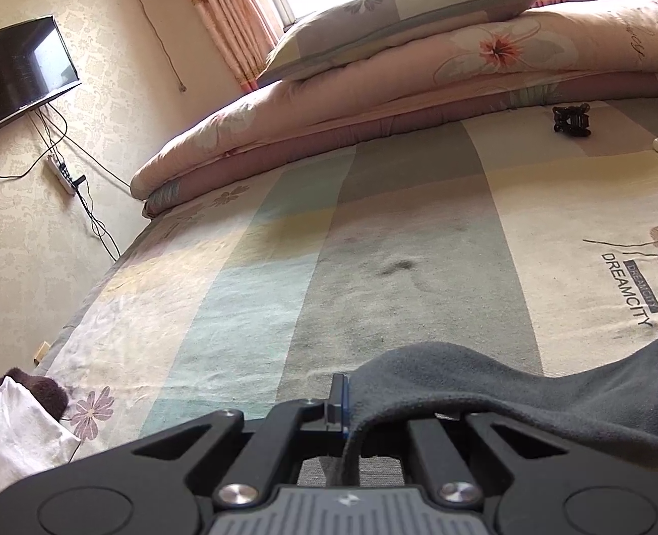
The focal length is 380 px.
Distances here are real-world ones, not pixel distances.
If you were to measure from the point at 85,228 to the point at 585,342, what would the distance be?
5.521 feet

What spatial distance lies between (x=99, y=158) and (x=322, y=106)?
1.285 meters

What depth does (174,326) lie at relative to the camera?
50.9cm

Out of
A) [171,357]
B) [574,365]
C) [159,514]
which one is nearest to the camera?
[159,514]

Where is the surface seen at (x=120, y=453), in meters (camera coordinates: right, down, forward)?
(-0.046, 0.039, 0.065)

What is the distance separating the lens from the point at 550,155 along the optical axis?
1.610 feet

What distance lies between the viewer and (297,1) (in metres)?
2.078

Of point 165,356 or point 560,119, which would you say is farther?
point 560,119

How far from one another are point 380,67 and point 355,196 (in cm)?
32.0

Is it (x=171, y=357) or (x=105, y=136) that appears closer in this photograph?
(x=171, y=357)

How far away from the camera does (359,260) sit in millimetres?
456

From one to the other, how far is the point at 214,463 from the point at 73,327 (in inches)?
32.82

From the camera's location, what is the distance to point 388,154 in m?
0.695

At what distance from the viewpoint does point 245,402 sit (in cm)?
34.7

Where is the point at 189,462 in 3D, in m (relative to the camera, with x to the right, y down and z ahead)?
(-0.029, 0.039, 0.066)

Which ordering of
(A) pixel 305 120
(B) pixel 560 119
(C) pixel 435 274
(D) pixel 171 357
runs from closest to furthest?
(C) pixel 435 274, (D) pixel 171 357, (B) pixel 560 119, (A) pixel 305 120

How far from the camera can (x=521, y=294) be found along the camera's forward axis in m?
0.315

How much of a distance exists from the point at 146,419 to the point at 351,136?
68.2cm

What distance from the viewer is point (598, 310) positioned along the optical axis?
263 millimetres

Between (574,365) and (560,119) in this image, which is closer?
(574,365)

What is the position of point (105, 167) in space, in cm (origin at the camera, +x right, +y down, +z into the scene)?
(-105.3, -48.6, 150.7)

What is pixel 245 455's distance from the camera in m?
0.072

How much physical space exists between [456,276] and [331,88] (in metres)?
0.557
